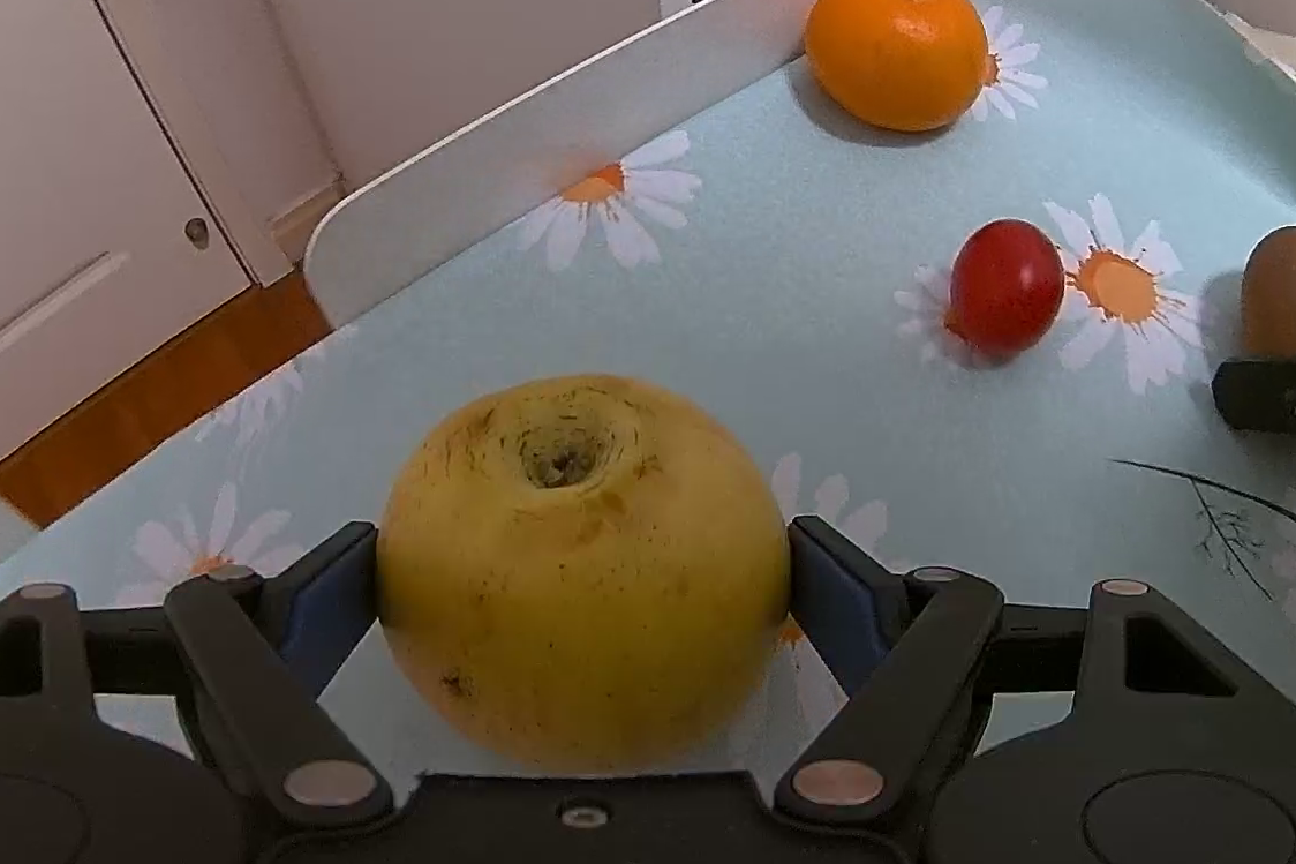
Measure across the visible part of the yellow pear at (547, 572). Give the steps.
Physical size ~ 6.3 cm
Edges: (377, 572), (788, 572)
Size in pixels = 788 - 377 = 411 px
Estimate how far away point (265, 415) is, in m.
0.21
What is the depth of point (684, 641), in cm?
11.2
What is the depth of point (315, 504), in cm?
20.0
